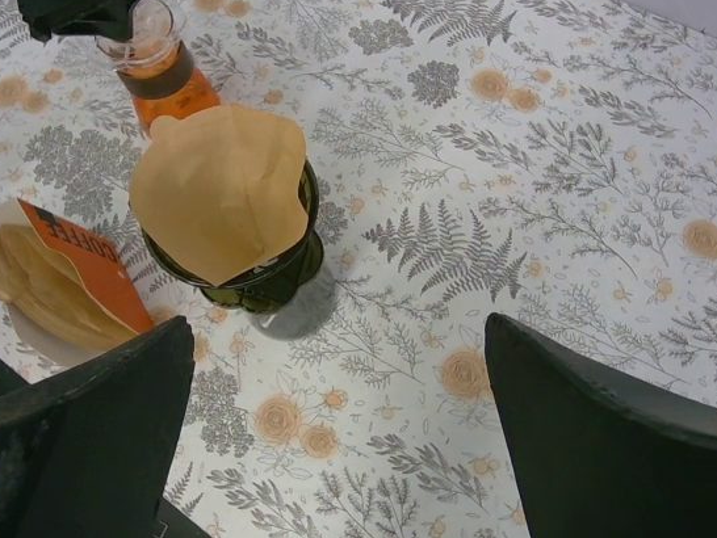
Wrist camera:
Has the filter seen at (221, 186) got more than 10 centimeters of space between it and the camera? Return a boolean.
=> True
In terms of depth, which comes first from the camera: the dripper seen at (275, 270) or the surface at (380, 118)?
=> The dripper seen at (275, 270).
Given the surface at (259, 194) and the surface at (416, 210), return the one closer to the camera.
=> The surface at (259, 194).
